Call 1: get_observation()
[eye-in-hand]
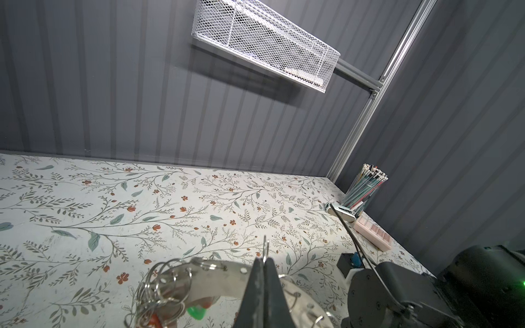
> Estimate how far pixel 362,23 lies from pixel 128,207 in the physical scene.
about 34.7 in
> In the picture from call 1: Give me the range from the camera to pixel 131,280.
about 11.8 in
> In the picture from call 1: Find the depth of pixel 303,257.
about 18.2 in
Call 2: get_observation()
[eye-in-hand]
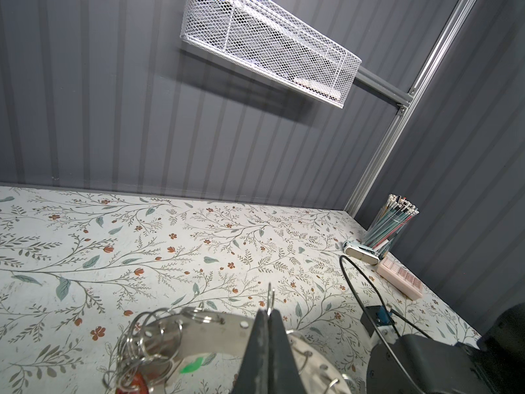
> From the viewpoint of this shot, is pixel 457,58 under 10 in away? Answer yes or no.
no
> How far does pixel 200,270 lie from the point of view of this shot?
about 17.4 in
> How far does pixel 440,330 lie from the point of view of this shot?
about 20.8 in
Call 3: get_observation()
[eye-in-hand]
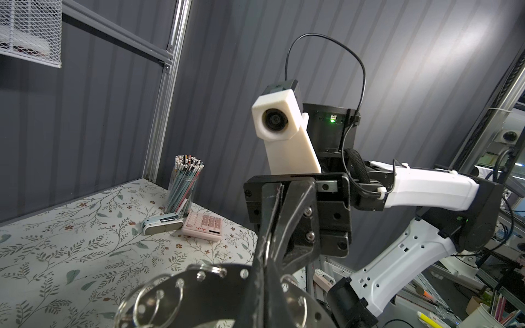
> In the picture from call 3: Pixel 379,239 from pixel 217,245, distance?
about 22.5 in
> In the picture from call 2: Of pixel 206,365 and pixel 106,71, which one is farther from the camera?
pixel 106,71
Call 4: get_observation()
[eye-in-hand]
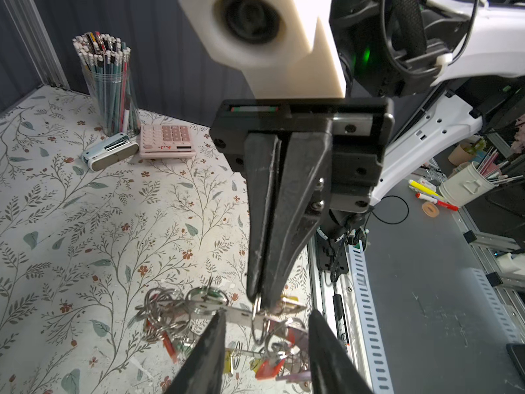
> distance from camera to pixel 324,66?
about 4.0 in
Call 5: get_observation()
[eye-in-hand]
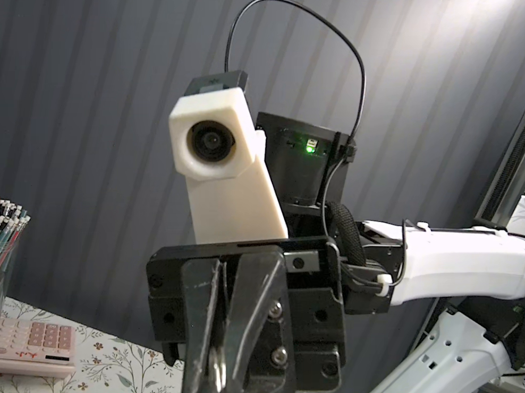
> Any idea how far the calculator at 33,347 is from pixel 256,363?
about 19.5 in
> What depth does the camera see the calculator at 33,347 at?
about 19.5 in
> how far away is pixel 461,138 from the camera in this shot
about 27.0 in
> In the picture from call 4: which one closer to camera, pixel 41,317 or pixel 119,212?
pixel 41,317
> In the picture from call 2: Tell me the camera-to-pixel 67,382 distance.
about 9.9 in
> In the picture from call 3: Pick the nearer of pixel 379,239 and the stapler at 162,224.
the stapler at 162,224
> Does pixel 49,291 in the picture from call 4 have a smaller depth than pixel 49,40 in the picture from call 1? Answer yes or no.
yes
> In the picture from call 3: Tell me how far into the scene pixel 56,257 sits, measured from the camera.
about 15.0 in
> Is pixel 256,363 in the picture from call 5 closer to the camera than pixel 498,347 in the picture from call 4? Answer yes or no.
yes
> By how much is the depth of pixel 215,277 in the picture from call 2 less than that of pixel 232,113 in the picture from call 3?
9.8 in
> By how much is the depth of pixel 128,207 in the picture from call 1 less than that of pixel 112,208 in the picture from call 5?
9.4 in
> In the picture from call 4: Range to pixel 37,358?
about 11.6 in
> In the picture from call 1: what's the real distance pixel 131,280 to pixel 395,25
about 41.9 in
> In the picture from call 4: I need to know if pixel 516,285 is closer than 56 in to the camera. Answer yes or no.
yes
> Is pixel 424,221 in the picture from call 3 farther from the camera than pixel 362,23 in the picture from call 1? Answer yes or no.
no
